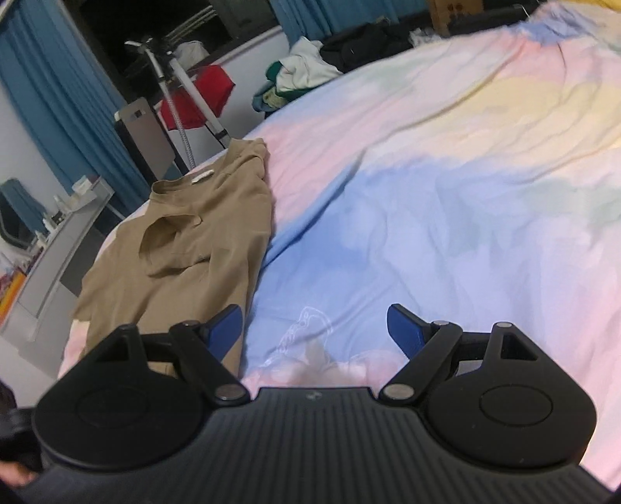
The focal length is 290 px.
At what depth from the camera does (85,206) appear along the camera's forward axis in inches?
54.22

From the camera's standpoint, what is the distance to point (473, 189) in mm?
238

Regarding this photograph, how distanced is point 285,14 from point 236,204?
1.463m

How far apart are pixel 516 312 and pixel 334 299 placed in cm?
14.2

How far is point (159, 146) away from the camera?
114.2cm

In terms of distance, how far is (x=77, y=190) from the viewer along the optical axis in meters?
1.477

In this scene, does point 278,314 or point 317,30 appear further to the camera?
point 317,30

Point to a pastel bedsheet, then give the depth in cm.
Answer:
(446, 163), 27.5 cm

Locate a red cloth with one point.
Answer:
[210,93]

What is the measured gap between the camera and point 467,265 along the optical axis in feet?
0.646

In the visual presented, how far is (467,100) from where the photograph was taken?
1.104ft

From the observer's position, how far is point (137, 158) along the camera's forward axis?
3.130ft

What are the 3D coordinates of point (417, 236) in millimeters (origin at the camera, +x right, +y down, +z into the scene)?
(86, -6, 237)

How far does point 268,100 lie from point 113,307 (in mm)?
1285

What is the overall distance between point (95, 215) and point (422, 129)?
74.83 inches

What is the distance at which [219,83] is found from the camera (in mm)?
1178

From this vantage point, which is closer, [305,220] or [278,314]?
[278,314]

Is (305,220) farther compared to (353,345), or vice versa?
(305,220)

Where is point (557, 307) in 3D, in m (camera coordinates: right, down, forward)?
(0.160, 0.043, 0.138)
